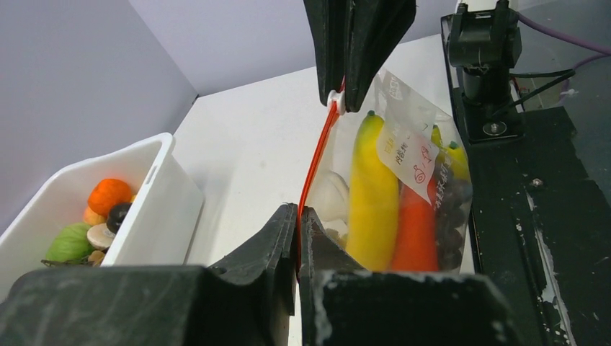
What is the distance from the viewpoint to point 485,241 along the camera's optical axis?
36.4 centimetres

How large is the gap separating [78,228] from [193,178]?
8.81 inches

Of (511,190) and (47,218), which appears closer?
(511,190)

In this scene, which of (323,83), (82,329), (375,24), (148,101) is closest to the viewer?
(82,329)

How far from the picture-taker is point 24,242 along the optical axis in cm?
54.4

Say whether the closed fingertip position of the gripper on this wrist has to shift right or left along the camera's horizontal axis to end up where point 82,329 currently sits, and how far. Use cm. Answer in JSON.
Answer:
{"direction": "left", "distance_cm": 1.7}

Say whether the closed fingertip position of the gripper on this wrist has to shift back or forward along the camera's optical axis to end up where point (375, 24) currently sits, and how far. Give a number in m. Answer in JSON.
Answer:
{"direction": "forward", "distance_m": 0.023}

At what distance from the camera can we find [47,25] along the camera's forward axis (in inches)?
25.32

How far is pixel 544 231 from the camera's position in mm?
345

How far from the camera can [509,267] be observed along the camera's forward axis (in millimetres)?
337

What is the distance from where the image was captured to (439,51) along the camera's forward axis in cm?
63.8

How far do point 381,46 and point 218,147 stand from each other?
58.9 cm

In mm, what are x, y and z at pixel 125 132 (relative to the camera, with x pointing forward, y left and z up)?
(778, 462, 110)

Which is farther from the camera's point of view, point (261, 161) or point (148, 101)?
point (148, 101)

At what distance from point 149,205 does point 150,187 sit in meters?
0.029

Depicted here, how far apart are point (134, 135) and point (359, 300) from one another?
901 millimetres

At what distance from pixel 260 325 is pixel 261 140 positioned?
63.6cm

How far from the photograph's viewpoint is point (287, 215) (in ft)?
0.418

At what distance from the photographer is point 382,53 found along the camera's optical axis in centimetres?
20.1

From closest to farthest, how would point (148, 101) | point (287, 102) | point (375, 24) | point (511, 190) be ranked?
point (375, 24), point (511, 190), point (287, 102), point (148, 101)

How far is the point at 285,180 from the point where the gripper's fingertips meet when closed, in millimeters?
417

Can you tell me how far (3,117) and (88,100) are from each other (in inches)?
6.38

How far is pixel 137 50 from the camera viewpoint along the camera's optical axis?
32.70 inches

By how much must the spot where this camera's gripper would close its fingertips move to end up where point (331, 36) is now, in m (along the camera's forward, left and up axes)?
(0.035, -0.017, 0.100)

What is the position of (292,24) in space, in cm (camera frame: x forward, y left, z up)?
(76.5, 4.1, 37.5)

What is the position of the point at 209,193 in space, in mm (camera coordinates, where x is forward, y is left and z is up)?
(625, 201, -34)

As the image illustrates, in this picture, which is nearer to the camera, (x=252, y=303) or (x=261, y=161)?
(x=252, y=303)
